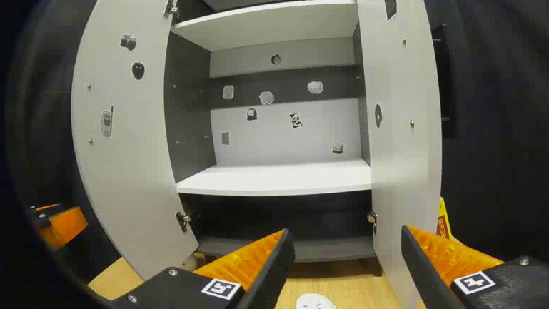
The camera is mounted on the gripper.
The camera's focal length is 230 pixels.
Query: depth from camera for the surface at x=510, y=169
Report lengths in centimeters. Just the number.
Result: 52.0
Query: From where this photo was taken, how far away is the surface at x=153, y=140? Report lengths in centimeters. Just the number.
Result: 46.7
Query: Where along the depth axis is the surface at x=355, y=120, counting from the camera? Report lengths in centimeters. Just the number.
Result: 68.9
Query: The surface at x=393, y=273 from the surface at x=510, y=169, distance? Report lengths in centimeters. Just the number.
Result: 73.6
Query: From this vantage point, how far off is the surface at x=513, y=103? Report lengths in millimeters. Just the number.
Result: 465
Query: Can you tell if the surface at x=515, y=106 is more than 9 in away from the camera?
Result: Yes
